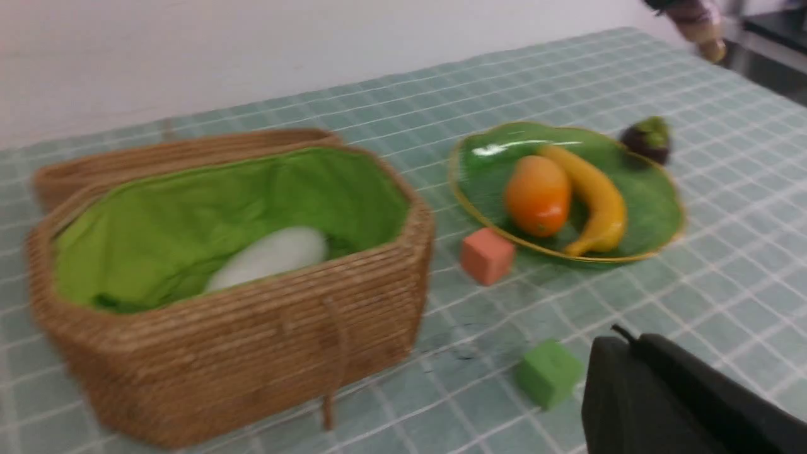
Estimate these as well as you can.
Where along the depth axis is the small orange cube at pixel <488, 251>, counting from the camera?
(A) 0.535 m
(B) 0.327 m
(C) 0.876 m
(A) 0.535 m
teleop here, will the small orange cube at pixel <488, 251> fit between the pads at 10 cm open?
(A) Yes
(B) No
(A) Yes
